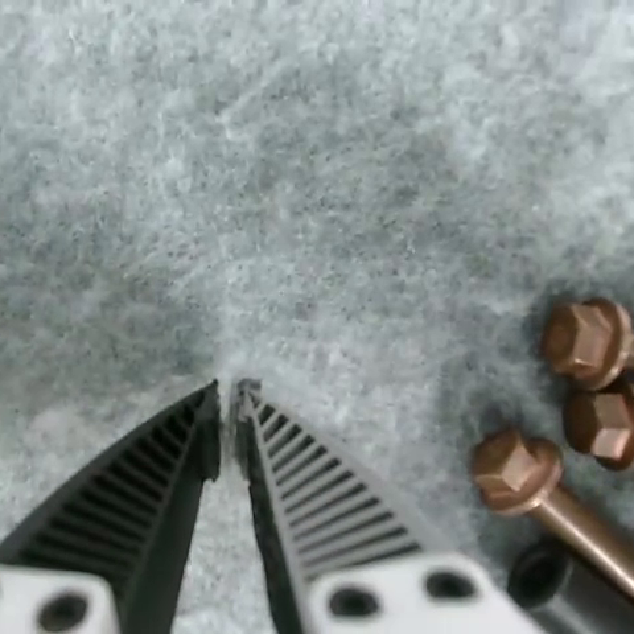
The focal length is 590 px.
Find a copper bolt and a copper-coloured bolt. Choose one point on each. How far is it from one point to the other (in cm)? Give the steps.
Copper bolt: pixel (517, 469), depth: about 12.8 cm
Copper-coloured bolt: pixel (589, 342), depth: about 12.5 cm
Gap across the image: about 3.1 cm
Depth gap = 12.8 - 12.5 = 0.3 cm
Straight-line distance = sqrt(gap across the image^2 + depth gap^2) = sqrt(3.1^2 + 0.3^2) = 3.1 cm
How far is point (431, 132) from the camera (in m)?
0.135
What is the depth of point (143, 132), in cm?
13.9
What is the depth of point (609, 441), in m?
0.127
